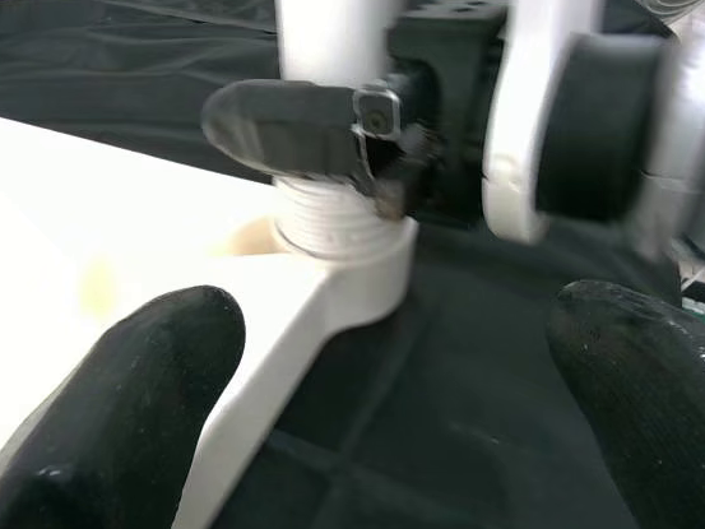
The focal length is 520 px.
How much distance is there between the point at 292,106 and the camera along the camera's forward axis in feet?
0.43

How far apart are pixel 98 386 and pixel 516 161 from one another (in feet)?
0.30

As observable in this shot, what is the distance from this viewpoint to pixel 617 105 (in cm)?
10.7

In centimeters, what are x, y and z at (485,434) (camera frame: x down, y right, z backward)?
(6.2, 4.8, -18.9)

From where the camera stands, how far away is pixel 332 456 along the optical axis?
18.4 centimetres

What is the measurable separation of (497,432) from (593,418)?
4.41 inches

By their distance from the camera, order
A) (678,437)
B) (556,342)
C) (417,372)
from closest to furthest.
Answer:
(678,437) < (556,342) < (417,372)

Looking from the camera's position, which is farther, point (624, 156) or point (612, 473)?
point (624, 156)

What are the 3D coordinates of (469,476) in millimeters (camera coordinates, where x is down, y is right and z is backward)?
(73, 40, -178)

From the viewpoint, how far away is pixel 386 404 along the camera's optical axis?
200mm

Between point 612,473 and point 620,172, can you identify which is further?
point 620,172

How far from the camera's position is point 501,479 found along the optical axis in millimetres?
176

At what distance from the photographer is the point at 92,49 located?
0.47 metres

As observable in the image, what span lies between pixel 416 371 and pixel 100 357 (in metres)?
0.16

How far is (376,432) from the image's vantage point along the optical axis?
0.19 m

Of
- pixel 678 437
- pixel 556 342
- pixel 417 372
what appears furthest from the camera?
pixel 417 372

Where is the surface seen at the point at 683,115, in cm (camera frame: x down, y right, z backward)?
(-3.0, 6.6, -10.3)

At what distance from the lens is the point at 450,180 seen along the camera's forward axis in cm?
12.6

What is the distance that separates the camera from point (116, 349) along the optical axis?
7.0 cm

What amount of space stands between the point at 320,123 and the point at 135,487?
0.09m

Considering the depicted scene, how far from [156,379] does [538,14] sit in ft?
0.32
